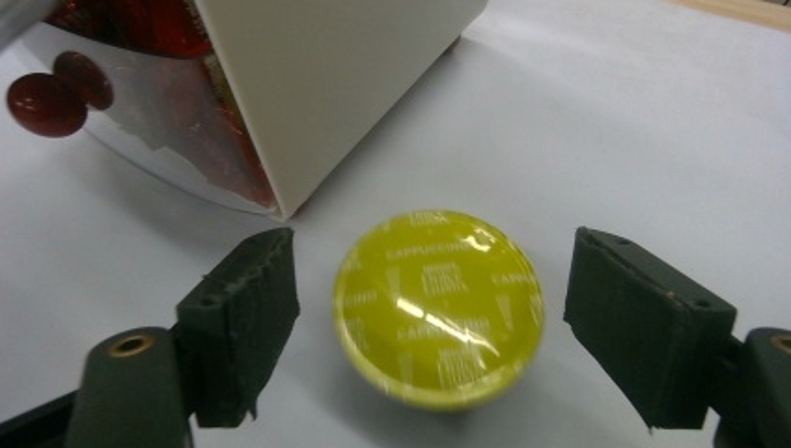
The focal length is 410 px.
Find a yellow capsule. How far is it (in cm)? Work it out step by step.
Location: (439, 308)
Edge pixels: (365, 235), (512, 383)
Size in the image = sqrt((512 - 365)^2 + (383 - 235)^2) = 209 px
Actual size ≈ 5.2 cm
Distance from the camera = focal length * actual size / size in the image = 410 * 5.2 / 209 = 10.2 cm
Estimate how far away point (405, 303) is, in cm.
10.2
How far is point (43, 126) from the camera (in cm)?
11.0
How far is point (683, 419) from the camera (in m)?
0.070
